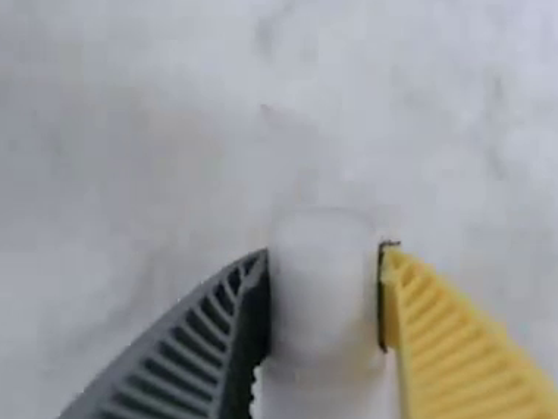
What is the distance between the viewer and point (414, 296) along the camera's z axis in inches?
4.61

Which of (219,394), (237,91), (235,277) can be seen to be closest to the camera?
(219,394)

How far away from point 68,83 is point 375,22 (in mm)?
74

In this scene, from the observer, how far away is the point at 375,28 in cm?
16.0

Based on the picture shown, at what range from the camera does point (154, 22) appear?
15.4cm

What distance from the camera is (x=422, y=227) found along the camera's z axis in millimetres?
172

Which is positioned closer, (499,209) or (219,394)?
(219,394)

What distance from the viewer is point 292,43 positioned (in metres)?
0.159

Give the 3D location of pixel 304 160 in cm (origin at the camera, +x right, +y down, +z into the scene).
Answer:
(0.6, -1.2, 16.5)

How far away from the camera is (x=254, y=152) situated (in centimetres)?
16.3

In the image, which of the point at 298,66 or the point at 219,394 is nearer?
the point at 219,394

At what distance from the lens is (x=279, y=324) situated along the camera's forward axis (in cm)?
13.1

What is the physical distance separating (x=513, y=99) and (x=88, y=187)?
0.108m

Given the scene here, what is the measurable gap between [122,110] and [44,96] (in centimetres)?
1.7

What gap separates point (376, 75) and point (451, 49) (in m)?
0.021

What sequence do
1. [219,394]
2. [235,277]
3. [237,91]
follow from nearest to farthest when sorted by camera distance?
[219,394]
[235,277]
[237,91]

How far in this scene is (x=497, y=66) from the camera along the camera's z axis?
0.544 ft

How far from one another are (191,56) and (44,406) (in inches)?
3.53

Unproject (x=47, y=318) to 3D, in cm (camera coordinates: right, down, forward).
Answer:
(-5.4, 2.5, 16.4)

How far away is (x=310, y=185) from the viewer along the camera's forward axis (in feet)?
0.546

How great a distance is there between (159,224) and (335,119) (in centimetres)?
5.0

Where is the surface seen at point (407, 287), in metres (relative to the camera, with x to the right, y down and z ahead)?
(0.023, 0.014, 0.120)

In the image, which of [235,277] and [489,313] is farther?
[489,313]
